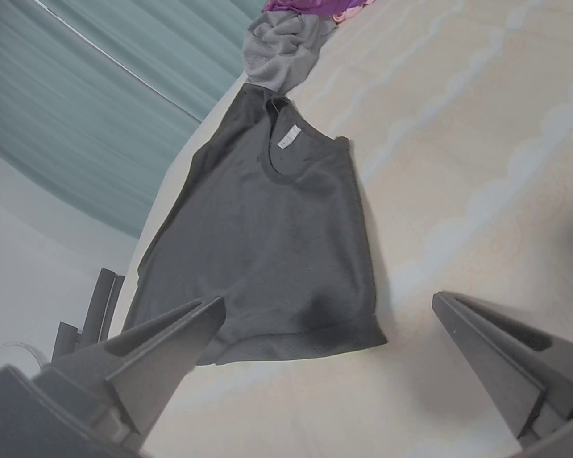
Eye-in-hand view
depth at the spot at x=474, y=176 (mm): 89
measured depth of the spot at x=207, y=85 (mm): 1388
spatial distance the spot at x=241, y=257 to the spot at x=268, y=87 (mm): 277
the spot at x=147, y=364 vs the spot at x=241, y=257 closest: spot at x=147, y=364
the spot at x=466, y=181 z-depth (mm): 92
the spot at x=268, y=87 depth (mm): 333
camera depth of the spot at x=452, y=166 (mm): 100
